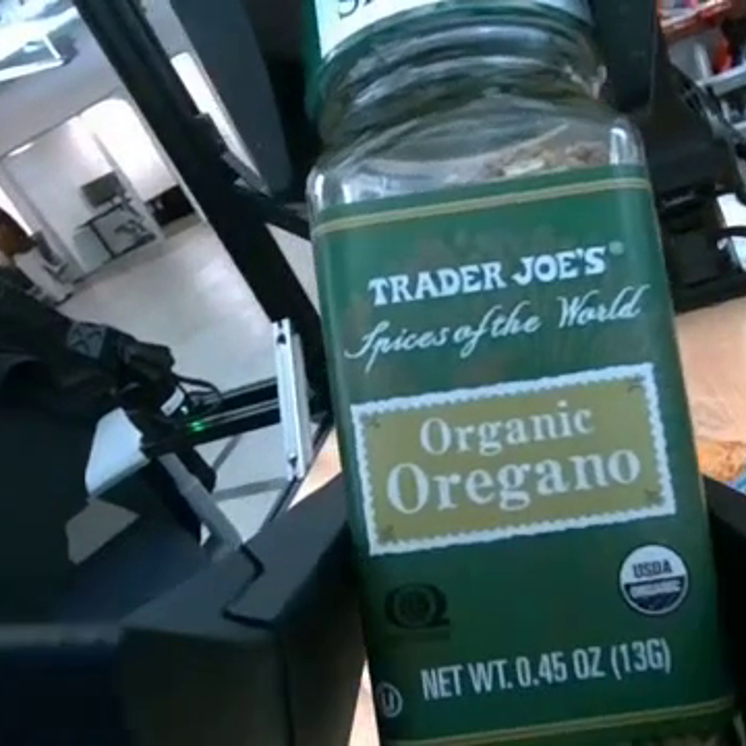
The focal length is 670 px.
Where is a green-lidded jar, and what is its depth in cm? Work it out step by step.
Position in the image: (529, 514)
Edge pixels: (333, 396), (676, 350)
Apparent span = √((676 − 333)² + (396 − 350)²) = 346 px
Actual span ≈ 4.0 cm
Distance from the camera = focal length × actual span ÷ apparent span = 670 × 4.0 ÷ 346 = 7.7 cm
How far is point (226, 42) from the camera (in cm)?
8.9
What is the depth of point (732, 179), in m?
0.512
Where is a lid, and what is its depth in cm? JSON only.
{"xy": [328, 30], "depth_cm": 8.7}
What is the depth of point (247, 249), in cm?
60.5
